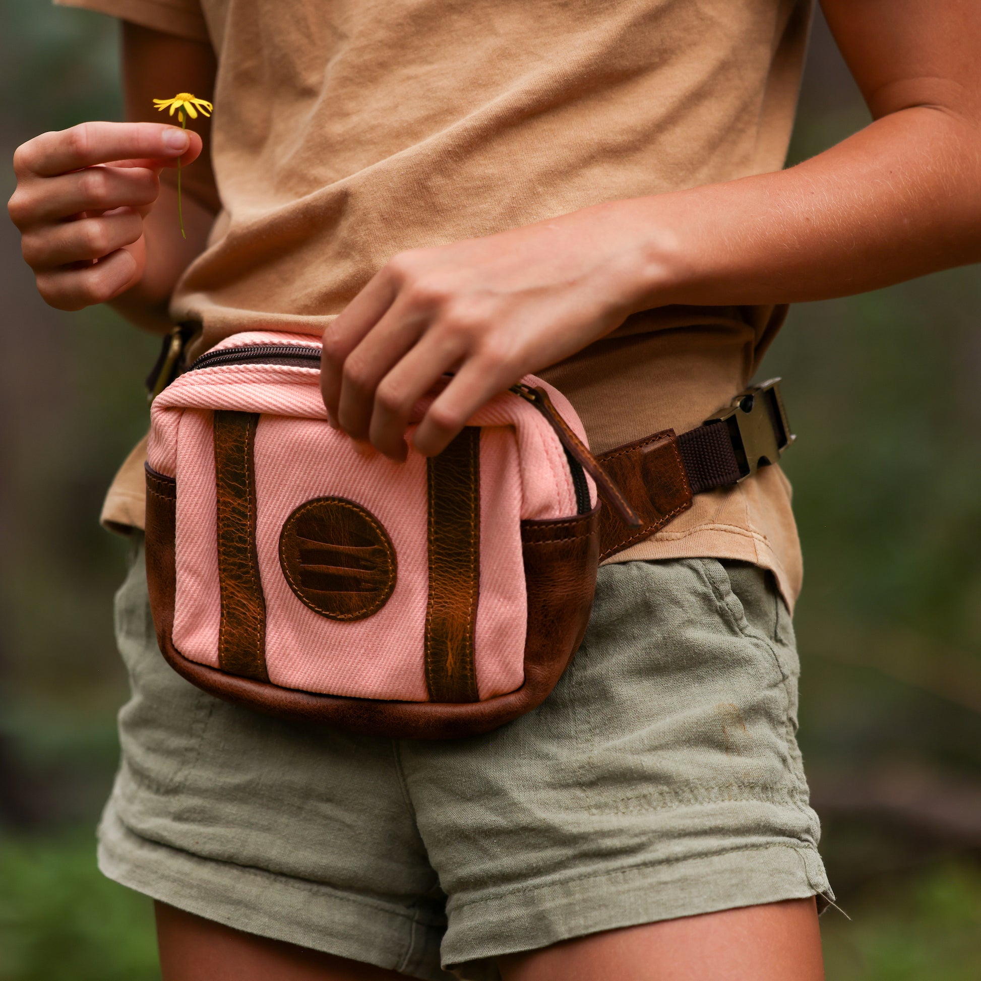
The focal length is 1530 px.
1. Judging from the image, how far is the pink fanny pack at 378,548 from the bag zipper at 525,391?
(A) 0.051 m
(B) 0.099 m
B
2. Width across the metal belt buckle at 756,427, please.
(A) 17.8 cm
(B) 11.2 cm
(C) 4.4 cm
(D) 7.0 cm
C
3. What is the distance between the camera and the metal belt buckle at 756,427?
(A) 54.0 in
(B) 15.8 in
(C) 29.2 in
C
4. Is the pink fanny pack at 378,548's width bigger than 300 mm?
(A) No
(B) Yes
A
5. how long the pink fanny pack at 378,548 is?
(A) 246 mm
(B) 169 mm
A
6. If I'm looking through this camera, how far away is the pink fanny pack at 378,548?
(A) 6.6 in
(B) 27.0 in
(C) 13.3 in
B
